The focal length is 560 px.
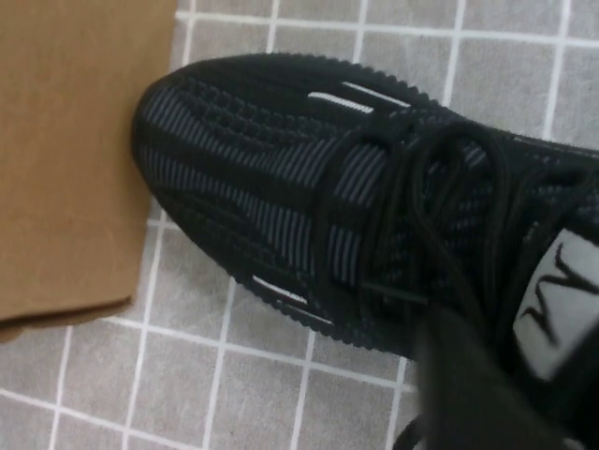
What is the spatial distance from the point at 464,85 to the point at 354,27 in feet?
0.177

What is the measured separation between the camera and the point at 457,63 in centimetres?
23.3

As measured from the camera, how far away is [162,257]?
10.88 inches

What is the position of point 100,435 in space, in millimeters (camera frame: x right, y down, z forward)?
(-98, 102, 287)

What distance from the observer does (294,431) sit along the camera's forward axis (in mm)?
256

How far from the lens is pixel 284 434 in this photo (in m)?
0.258

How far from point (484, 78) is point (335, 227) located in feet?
0.325

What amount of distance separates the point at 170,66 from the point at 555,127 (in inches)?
6.79

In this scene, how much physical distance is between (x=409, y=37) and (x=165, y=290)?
0.527ft

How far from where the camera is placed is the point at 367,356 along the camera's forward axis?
0.806ft

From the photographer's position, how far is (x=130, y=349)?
282 millimetres

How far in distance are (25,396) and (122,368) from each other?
6.2 centimetres

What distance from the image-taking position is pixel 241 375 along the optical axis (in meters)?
0.264

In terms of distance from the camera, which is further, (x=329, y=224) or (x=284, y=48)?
(x=284, y=48)

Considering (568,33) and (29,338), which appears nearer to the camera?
(568,33)

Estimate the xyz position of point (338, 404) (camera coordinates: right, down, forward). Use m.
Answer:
(0.019, 0.076, 0.250)

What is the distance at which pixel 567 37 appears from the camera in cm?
22.0

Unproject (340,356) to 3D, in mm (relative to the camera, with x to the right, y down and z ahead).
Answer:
(20, 55, 249)

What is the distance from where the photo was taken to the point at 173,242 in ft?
0.904

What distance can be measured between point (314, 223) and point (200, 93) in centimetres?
7.5
